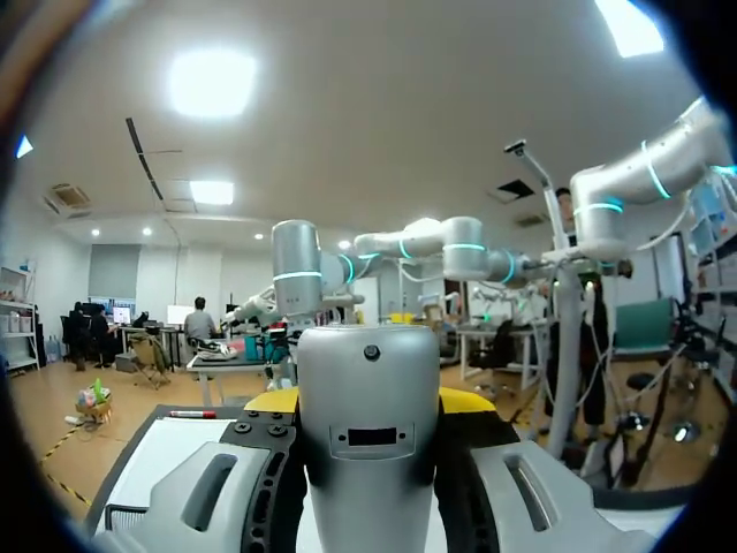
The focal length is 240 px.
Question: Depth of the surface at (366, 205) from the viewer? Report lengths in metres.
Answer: 3.50

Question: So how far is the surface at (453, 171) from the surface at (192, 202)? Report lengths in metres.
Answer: 3.57

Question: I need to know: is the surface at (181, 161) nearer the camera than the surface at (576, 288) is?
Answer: No.

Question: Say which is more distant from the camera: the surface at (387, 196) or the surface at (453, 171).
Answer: surface at (387, 196)

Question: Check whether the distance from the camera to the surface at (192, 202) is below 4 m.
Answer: Yes.

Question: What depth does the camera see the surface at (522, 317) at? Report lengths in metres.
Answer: 2.80

